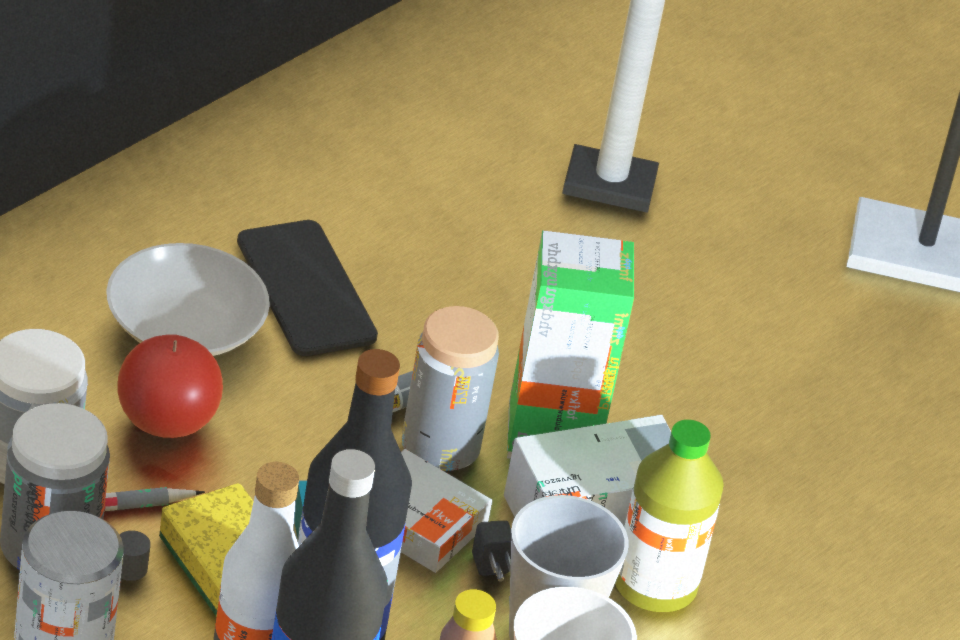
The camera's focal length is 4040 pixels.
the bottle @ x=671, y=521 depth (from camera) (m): 3.1
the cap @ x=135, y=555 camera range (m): 3.1
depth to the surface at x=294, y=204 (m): 3.4
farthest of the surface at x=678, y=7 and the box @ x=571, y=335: surface at x=678, y=7
